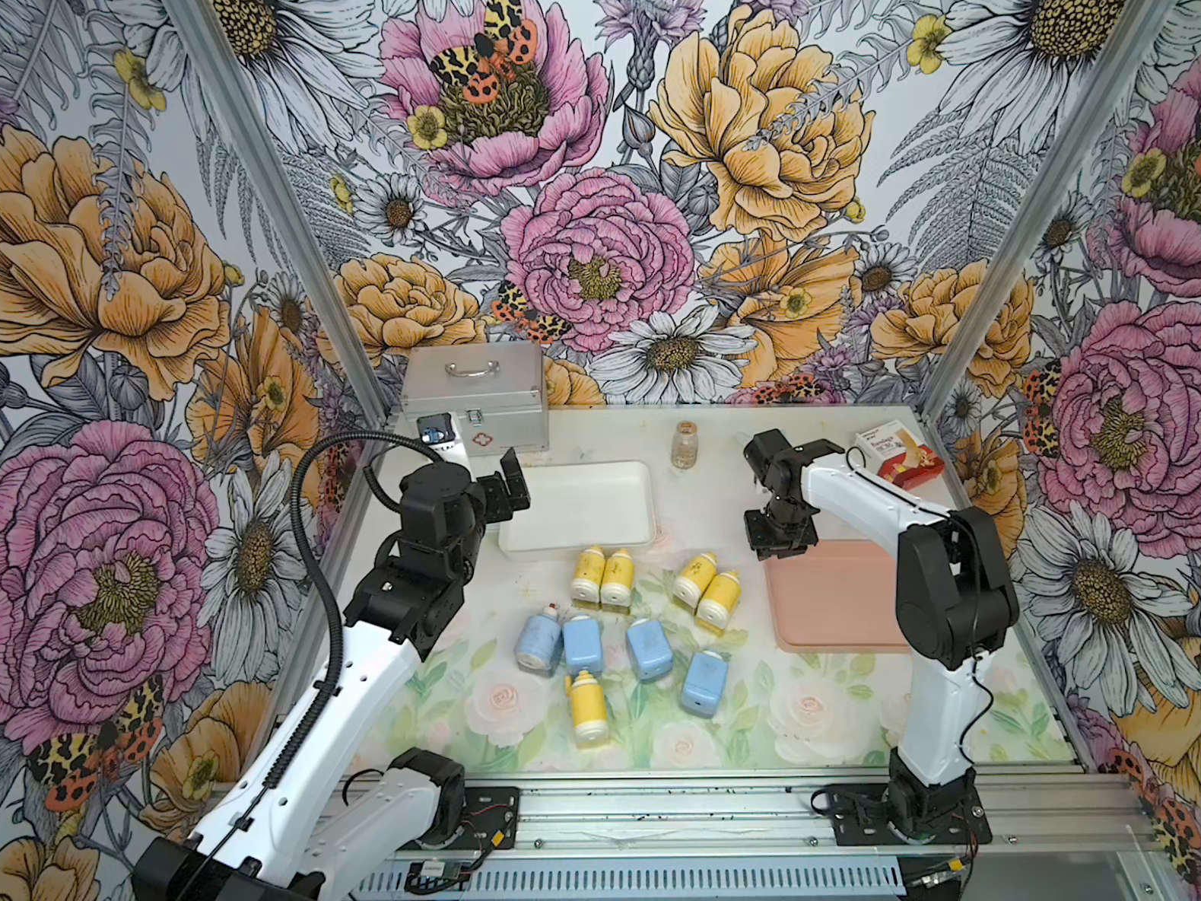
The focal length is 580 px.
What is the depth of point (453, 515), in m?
0.544
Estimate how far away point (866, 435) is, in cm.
113.1
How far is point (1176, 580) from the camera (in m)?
0.716
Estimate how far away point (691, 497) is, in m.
1.119
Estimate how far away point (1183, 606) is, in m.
0.708
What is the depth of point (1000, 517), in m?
1.053
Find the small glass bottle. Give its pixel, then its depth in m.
(684, 445), 1.116 m
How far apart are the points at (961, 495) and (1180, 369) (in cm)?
48.6
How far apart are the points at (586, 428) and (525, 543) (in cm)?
31.0
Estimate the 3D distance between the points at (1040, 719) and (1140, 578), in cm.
24.5
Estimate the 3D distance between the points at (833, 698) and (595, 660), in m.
0.359
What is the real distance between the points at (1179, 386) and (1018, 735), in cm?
51.1
